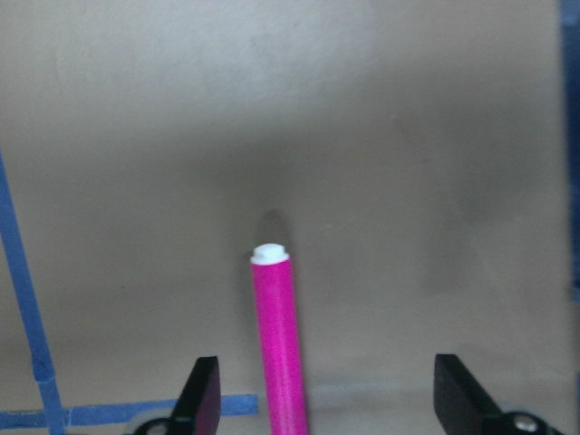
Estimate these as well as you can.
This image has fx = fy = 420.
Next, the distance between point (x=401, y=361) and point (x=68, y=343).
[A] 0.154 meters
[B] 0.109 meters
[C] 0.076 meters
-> [A] 0.154 meters
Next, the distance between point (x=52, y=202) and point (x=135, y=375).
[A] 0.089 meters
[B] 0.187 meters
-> [A] 0.089 meters
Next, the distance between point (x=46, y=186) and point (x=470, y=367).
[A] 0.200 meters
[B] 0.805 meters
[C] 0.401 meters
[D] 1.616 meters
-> [A] 0.200 meters
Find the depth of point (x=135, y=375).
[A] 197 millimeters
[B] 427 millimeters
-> [A] 197 millimeters
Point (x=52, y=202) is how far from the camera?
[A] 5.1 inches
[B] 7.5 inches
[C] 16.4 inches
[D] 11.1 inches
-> [B] 7.5 inches
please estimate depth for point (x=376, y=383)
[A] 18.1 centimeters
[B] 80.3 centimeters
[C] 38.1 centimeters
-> [A] 18.1 centimeters
